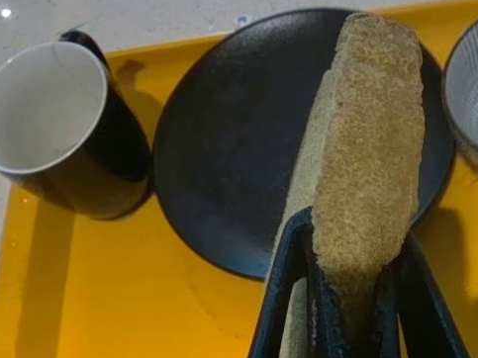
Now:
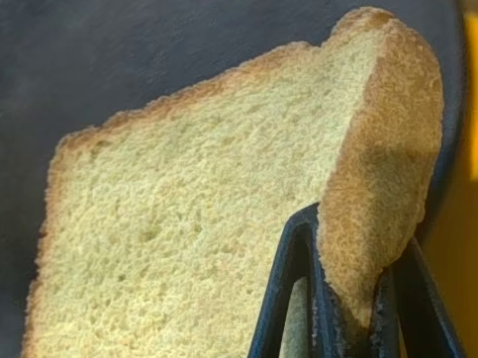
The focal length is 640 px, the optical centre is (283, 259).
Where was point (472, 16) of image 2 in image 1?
[459, 153]
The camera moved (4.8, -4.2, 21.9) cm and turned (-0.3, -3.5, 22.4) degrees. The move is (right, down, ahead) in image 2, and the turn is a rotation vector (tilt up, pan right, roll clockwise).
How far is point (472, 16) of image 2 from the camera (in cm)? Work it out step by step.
Match in image 1: (459, 153)
Lens distortion: small
Corrected for the turn = (459, 153) rotated by (0.3, 3.5, -22.4) degrees = (445, 80)
Disparity in y = 80 - 16 = 64 px
Pixels from centre = 80 - 259 = -179 px
Depth = (focal length × move down - pixels from centre × move ahead) / disparity = (640 × (-4.2) - (-179) × 21.9) / 64 = (-2688 - (-3920.1)) / 64 = 1232.1 / 64 = 19.3 cm
